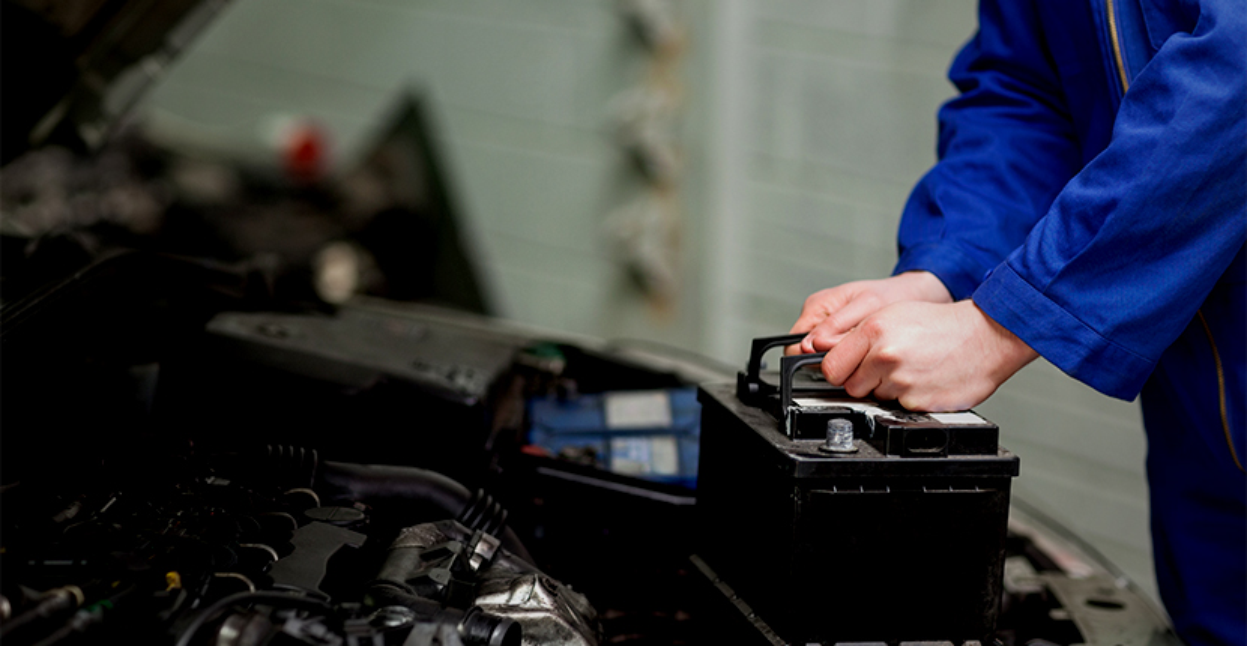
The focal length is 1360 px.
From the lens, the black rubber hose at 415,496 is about 107 cm away.
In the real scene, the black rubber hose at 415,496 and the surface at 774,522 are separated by 30 cm, point to point.
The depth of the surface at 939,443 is 93 cm.
